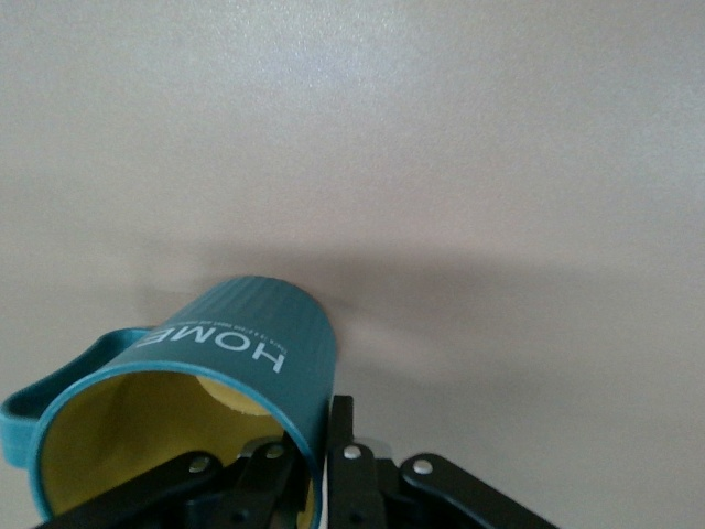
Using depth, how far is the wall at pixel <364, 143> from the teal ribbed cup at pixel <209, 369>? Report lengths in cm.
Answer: Straight line: 11.9 cm.
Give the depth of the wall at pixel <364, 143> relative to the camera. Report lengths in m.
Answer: Roughly 0.189 m from the viewpoint.
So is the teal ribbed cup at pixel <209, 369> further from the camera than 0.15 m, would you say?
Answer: no
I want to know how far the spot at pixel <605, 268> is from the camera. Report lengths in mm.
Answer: Around 198 mm.
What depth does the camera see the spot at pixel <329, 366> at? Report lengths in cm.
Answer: I'd say 17.9 cm.
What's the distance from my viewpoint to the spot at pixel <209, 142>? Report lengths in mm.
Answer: 191 mm or so.
